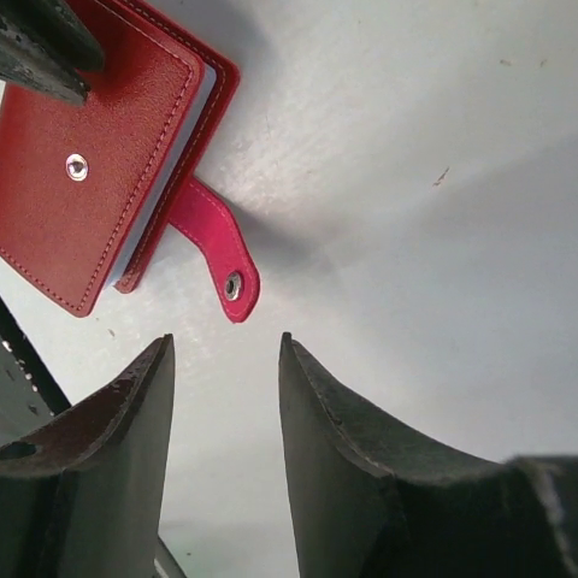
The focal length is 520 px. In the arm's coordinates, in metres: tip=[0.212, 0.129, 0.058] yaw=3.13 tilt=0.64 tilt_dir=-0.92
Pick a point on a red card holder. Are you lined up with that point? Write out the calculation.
Red card holder: at (82, 161)
Where the gripper would land if it went straight down: (282, 287)
Gap right in the picture ≈ -0.062 m
Gap up in the picture ≈ 0.045 m
Picture right, in the arm's axes = (cos(yaw), sin(yaw)) = (cos(3.13), sin(3.13)) = (-1.000, 0.012)
Picture up, in the arm's axes = (-sin(yaw), cos(yaw)) = (-0.012, -1.000)
Move = gap right · picture right + gap up · picture up = -0.062 · (-1.000, 0.012) + 0.045 · (-0.012, -1.000) = (0.061, -0.046) m
Target = tip + move = (0.212, 0.129) + (0.061, -0.046) = (0.273, 0.083) m
Distance to move = √(0.061² + (-0.046)²) = 0.076 m
Lined up (within 0.02 m)? 0.076 ≥ 0.02, so no
